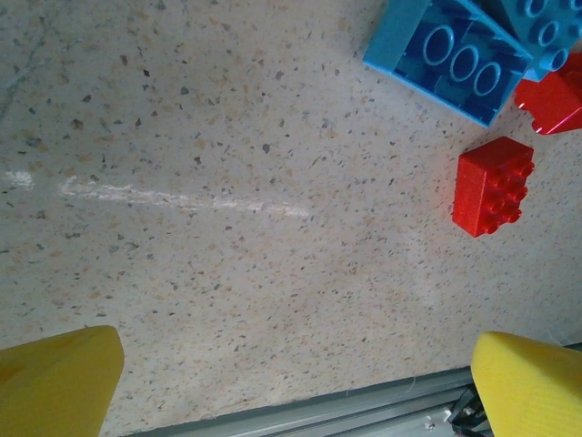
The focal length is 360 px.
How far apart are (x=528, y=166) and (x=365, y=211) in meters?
0.09

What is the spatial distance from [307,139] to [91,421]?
11.9cm

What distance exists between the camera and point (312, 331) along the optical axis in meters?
0.23

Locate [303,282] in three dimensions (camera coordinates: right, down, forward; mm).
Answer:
(7, 36, 199)

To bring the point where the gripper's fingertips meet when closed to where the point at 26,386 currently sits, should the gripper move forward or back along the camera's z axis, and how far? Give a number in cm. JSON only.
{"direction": "back", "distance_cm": 3.0}

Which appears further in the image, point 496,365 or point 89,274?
point 89,274

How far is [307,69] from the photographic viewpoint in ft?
0.44

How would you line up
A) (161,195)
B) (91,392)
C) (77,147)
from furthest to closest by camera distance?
(161,195) > (77,147) > (91,392)

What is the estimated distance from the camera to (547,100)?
0.534 ft

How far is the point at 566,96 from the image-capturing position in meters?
0.15

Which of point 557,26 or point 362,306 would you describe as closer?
point 557,26

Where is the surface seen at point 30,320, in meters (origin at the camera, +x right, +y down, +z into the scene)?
(-0.109, 0.043, 0.146)

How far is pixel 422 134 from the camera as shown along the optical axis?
17.3 cm

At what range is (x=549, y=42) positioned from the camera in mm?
140

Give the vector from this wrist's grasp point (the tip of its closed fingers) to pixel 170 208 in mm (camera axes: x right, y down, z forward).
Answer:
(-50, -38, 50)

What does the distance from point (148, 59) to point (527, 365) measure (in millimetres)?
130

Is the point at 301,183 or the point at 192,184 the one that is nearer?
the point at 192,184

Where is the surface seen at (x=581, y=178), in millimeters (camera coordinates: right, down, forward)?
(211, -28, 255)

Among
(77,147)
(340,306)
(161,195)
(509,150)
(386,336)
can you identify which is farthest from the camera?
(386,336)

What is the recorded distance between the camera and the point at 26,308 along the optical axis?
0.14m

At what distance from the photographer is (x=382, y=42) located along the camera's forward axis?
0.13 meters

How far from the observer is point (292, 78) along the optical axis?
133 mm

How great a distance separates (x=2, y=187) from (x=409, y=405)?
1.318 ft

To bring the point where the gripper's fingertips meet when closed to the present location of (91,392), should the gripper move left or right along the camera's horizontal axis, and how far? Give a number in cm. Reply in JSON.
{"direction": "left", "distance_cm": 4.7}

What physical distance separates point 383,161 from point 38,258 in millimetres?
153

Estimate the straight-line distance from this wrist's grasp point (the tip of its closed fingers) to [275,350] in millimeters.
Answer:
140
